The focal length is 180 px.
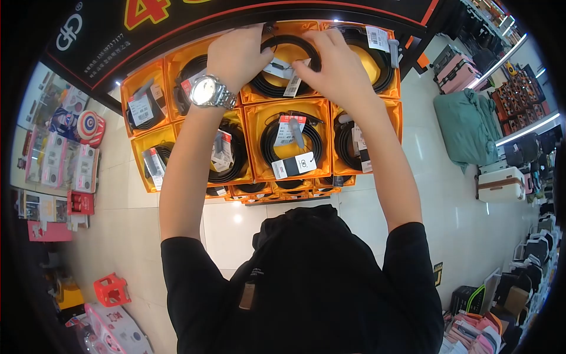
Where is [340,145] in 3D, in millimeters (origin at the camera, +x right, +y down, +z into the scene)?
(97, -75, 335)

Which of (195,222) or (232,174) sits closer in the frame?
(195,222)

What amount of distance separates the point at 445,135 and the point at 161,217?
242.6 cm

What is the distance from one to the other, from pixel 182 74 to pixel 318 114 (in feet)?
0.930

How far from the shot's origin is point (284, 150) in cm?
37.0

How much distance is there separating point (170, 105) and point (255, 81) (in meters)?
0.180

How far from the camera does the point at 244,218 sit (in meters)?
4.311

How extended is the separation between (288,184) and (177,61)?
1.680ft

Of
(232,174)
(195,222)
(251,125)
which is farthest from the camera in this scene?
(232,174)

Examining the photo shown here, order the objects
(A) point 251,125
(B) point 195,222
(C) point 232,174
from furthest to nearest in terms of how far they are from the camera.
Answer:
(C) point 232,174
(A) point 251,125
(B) point 195,222

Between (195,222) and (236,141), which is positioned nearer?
(195,222)

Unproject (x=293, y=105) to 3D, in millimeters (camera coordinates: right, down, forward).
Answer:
(7, -161, 349)

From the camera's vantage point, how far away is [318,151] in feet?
1.121

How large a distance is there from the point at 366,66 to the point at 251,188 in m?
0.531

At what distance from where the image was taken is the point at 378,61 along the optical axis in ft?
0.900

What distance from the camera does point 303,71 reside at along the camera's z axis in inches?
8.55

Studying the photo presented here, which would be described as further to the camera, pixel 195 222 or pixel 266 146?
pixel 266 146

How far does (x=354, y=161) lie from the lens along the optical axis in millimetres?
339

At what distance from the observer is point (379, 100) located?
209 mm

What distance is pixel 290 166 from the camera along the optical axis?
1.121ft

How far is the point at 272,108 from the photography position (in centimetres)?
34.5

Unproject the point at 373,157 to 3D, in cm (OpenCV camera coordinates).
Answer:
(13.0, -4.2, 26.0)

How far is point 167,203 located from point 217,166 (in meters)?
0.184
